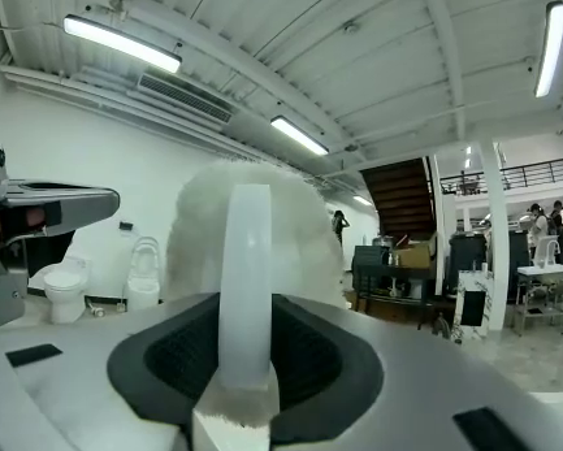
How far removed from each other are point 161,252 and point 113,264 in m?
0.692

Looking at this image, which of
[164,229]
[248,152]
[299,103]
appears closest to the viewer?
[299,103]

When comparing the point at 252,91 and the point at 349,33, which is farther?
the point at 252,91

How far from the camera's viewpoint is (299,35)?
4.362ft

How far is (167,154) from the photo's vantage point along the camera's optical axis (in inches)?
98.96

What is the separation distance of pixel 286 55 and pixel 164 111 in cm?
169.2

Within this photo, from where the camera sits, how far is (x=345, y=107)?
2376mm

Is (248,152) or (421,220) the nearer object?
(248,152)

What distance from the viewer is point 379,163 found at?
348.3 centimetres

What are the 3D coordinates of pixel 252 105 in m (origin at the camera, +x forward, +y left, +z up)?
(2.401, 0.358, 1.657)

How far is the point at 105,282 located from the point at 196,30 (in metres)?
3.093

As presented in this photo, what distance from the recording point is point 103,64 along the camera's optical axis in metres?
1.276

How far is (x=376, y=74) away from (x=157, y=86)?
2524 millimetres

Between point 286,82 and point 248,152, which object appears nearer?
point 286,82

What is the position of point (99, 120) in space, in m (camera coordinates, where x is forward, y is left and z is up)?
(1.757, 2.485, 1.408)

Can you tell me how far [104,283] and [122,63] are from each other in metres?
2.838

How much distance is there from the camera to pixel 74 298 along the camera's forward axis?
135.2 centimetres

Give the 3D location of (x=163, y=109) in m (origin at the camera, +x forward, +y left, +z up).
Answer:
(1.985, 1.513, 1.496)

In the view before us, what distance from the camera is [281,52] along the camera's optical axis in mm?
1534

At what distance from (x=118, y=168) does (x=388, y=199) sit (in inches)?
205.99

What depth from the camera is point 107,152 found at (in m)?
1.900

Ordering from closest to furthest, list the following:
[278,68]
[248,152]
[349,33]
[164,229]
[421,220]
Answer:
[349,33], [278,68], [164,229], [248,152], [421,220]

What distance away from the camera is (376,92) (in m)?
2.024
